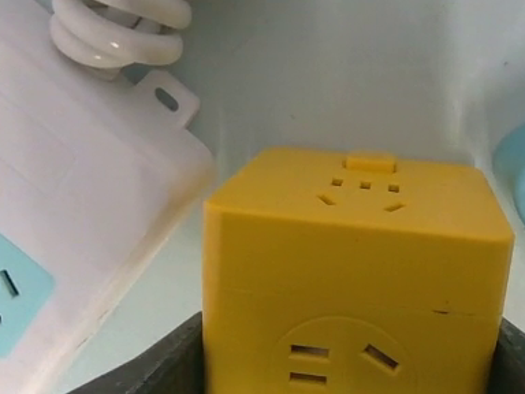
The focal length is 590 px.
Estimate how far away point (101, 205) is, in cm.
14.3
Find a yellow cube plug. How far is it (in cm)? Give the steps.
Pixel: (357, 241)
Opposite edges: (203, 295), (496, 332)
Span in the image = sqrt((496 - 203)^2 + (332 - 295)^2) = 295 px
True span: about 5.8 cm
Distance = focal length * true span / span in the image = 590 * 5.8 / 295 = 11.6 cm
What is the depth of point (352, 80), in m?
0.15
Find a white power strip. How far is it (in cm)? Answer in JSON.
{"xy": [11, 173], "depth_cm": 14.2}
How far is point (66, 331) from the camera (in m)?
0.16
